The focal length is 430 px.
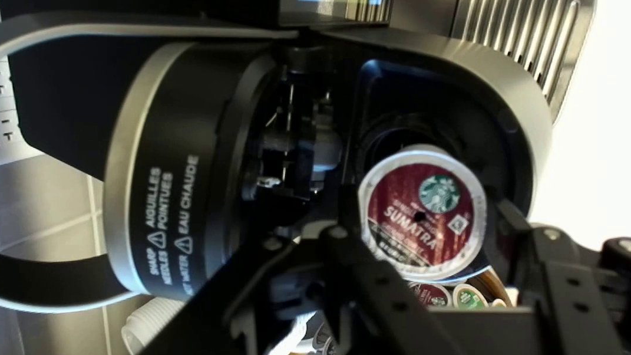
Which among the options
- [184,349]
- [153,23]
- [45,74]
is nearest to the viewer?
[184,349]

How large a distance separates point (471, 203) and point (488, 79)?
6.5cm

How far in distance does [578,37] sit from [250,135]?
0.35 metres

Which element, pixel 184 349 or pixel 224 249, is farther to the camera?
pixel 224 249

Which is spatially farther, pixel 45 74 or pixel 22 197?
pixel 22 197

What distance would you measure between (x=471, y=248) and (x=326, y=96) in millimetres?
112

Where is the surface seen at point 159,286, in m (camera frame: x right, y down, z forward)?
(-0.056, 0.039, 0.159)

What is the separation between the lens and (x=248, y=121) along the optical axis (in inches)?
5.89

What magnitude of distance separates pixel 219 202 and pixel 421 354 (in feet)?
0.29

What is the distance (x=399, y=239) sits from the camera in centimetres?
16.1

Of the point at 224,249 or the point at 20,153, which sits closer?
the point at 224,249

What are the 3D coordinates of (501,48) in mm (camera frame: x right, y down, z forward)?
(180, -125, 407)

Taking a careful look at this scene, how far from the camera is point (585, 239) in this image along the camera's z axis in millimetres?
448

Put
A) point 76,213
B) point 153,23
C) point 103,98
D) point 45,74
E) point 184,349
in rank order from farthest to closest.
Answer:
point 76,213 > point 45,74 > point 103,98 > point 153,23 > point 184,349

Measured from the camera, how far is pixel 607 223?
43.3 cm

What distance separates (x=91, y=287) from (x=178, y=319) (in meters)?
0.13

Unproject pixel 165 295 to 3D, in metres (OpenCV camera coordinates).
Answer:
(-0.056, 0.044, 0.166)

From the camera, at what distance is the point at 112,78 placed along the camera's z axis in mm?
245

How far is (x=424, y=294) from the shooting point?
442 millimetres

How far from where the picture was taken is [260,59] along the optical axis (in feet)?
0.57

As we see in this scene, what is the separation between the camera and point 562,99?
39.6cm

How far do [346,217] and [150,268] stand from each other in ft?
0.23

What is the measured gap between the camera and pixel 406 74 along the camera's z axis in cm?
20.2
